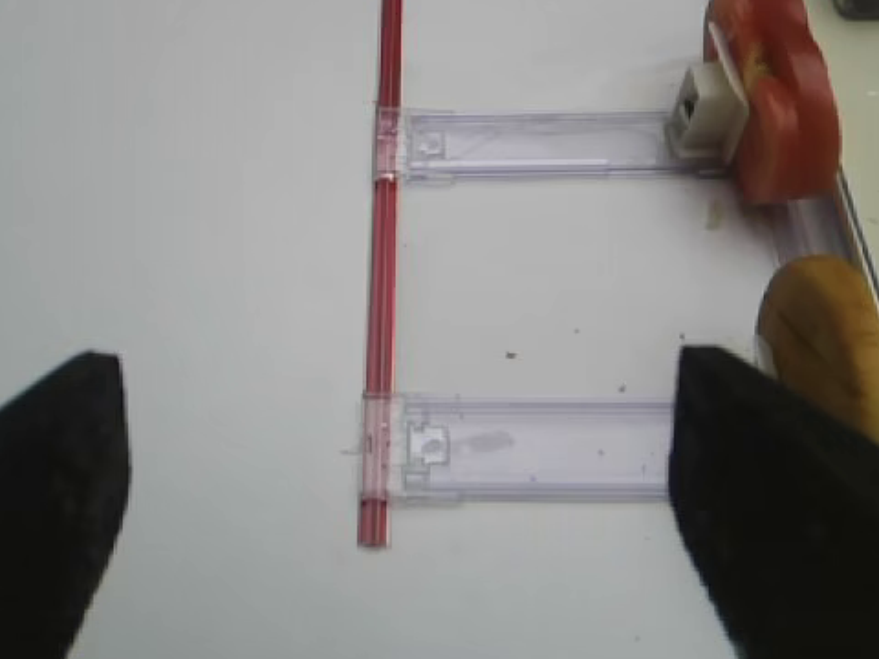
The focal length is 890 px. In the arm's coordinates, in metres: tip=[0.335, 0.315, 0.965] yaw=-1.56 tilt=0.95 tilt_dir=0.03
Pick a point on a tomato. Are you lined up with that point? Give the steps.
Tomato: pixel (777, 110)
Going straight down, the gripper lands at: (406, 637)
Gap right in the image: about 0.134 m
Gap up in the image: about 0.159 m
Image right, in the arm's axes = (cos(yaw), sin(yaw)) = (cos(-1.56), sin(-1.56)) = (0.011, -1.000)
Image up, in the arm's axes = (-sin(yaw), cos(yaw)) = (1.000, 0.011)
Move = gap right * image right + gap up * image up = 0.134 * (0.011, -1.000) + 0.159 * (1.000, 0.011) = (0.160, -0.132) m
New position = tip + move = (0.335, 0.315) + (0.160, -0.132) = (0.495, 0.183) m
Length of the move = sqrt(0.160^2 + (-0.132)^2) = 0.207 m
Lined up (within 0.02 m)? 0.207 >= 0.02, so no
